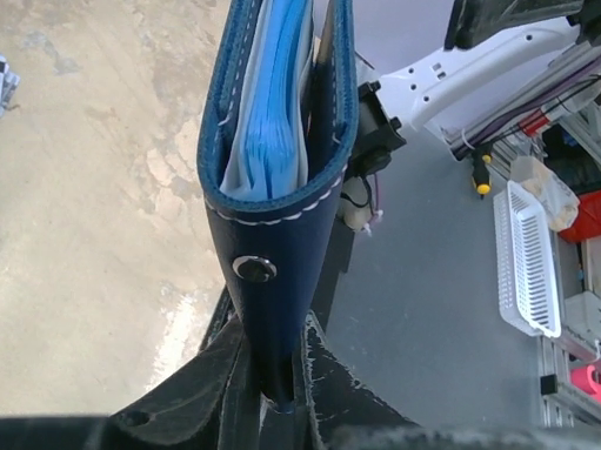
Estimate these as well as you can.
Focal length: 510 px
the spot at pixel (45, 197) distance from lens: 17.6 in.
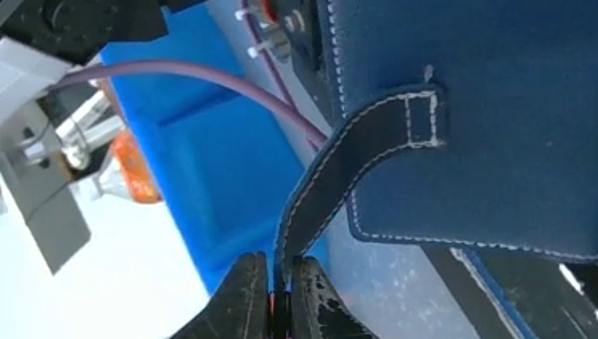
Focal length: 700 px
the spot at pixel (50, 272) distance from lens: 51.8 in.
